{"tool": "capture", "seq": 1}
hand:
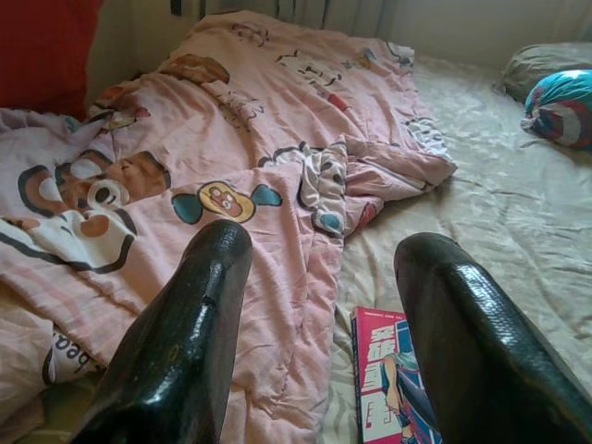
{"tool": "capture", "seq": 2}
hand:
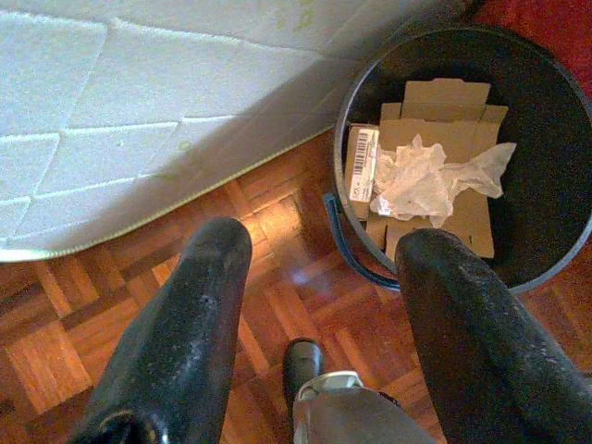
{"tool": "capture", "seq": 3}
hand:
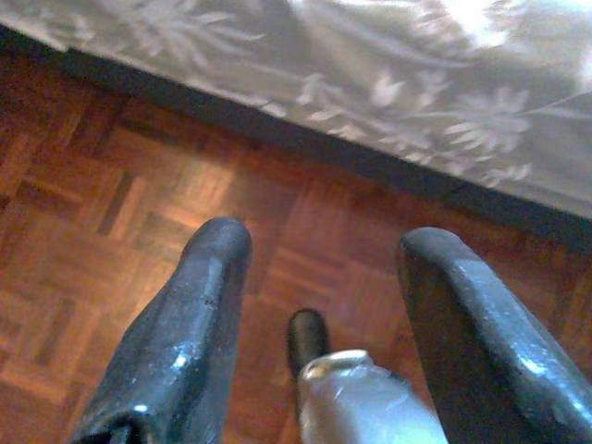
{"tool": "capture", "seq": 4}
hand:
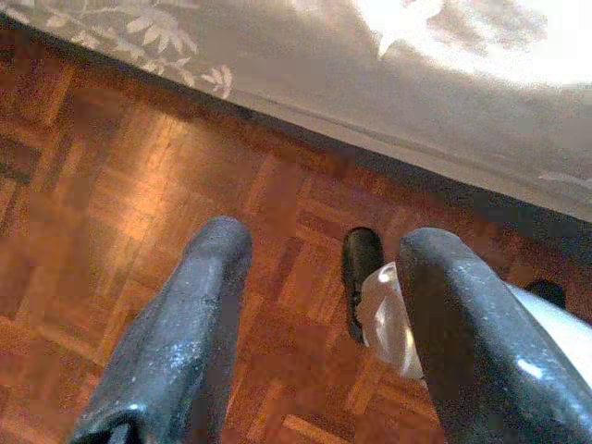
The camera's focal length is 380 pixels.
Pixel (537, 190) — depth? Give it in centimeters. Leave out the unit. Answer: 38.6
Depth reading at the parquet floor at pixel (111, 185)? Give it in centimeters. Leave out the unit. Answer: 73.9
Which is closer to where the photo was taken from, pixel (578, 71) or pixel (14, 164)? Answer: pixel (578, 71)
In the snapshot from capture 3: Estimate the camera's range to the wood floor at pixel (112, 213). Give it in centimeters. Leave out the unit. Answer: 70.7
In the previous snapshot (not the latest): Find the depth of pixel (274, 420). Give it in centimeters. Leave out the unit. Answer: 65.7
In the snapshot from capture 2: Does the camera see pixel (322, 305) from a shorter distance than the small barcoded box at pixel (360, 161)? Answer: No
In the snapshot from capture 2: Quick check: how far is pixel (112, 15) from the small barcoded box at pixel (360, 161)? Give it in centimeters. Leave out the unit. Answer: 36.0
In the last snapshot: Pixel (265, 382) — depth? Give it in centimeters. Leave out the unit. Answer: 72.3
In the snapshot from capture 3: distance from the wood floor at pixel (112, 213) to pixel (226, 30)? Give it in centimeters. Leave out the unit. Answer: 45.5
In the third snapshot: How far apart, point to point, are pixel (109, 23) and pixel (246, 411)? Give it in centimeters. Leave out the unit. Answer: 62.9
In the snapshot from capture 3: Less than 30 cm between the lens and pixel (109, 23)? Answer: No
